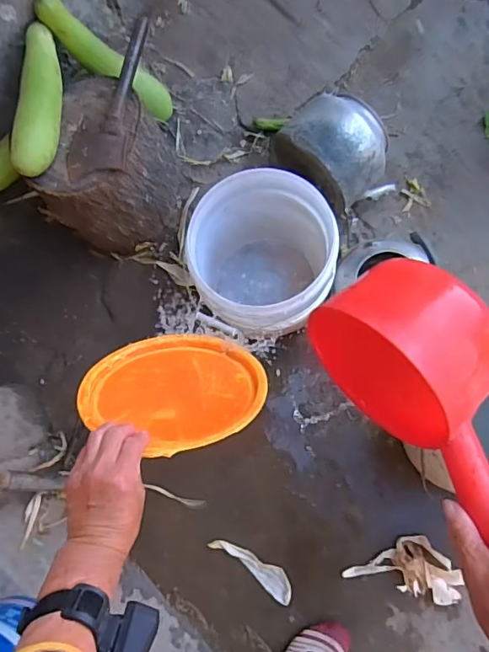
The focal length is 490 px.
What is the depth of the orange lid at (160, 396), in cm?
64.7
